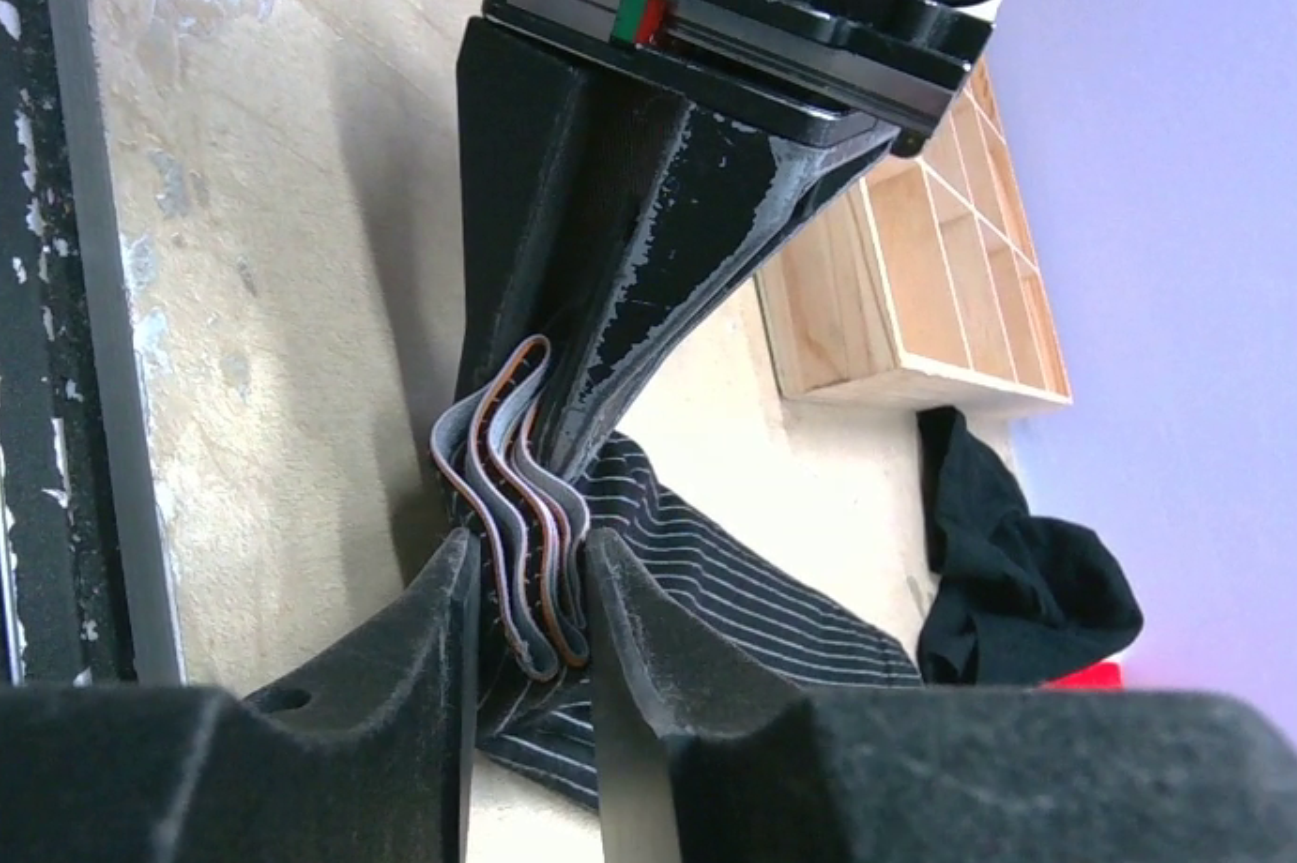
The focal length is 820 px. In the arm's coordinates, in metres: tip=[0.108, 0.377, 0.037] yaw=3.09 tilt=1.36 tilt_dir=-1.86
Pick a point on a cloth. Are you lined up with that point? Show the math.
Cloth: pixel (1033, 616)
Spot straight below the gripper: (534, 545)
Gap right in the image ≈ 0.383 m
Gap up in the image ≈ 0.034 m (measured parallel to the ground, though from here the point appears below the landing spot)
Image right, in the arm's axes = (cos(yaw), sin(yaw)) = (cos(3.09), sin(3.09)) = (-0.999, 0.052)
Image up, in the arm's axes = (-sin(yaw), cos(yaw)) = (-0.052, -0.999)
Move = gap right · image right + gap up · image up = 0.383 · (-0.999, 0.052) + 0.034 · (-0.052, -0.999) = (-0.384, -0.014) m
Target = tip + move = (0.108, 0.377) + (-0.384, -0.014) = (-0.276, 0.363) m
Distance to move = √((-0.384)² + (-0.014)²) = 0.384 m
Lined up (within 0.02 m)? 0.384 ≥ 0.02, so no
